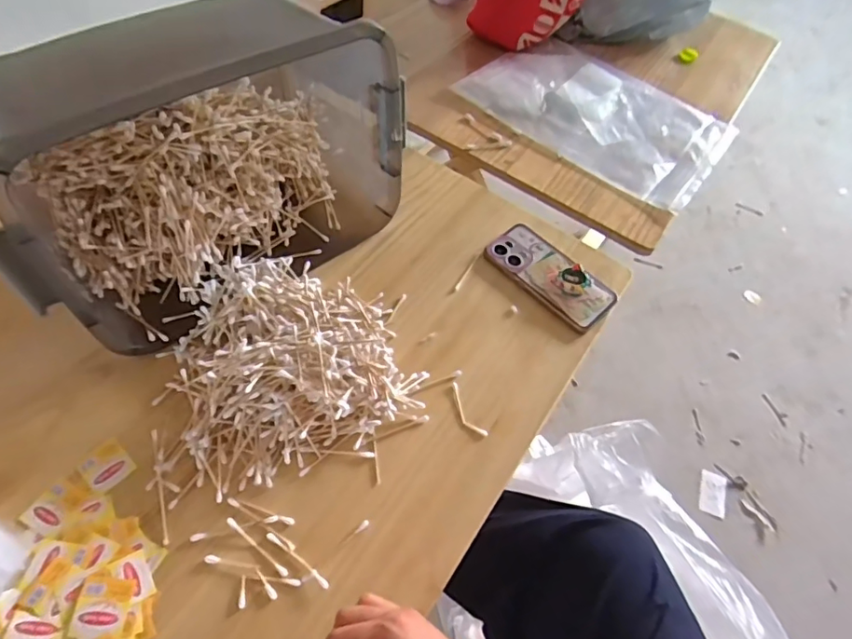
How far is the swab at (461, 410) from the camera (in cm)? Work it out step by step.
Edges: (450, 384), (484, 438)
Actual size across the line of sight ≈ 6.7 cm
Apparent size = √((484 - 450)² + (438 - 384)²) = 64 px
Focal length ≈ 530 px
Distance from the camera = focal length × actual size / apparent size = 530 × 6.7 / 64 = 55.5 cm
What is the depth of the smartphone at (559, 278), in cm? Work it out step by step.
Edges: (500, 234), (604, 316)
Actual size across the line of sight ≈ 16.4 cm
Apparent size = √((604 - 500)² + (316 - 234)²) = 132 px
Distance from the camera = focal length × actual size / apparent size = 530 × 16.4 / 132 = 65.8 cm
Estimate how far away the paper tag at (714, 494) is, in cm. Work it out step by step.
Edges: (714, 472), (711, 515)
Actual size across the line of sight ≈ 9.2 cm
Apparent size = √((714 - 711)² + (515 - 472)²) = 43 px
Distance from the camera = focal length × actual size / apparent size = 530 × 9.2 / 43 = 113.4 cm
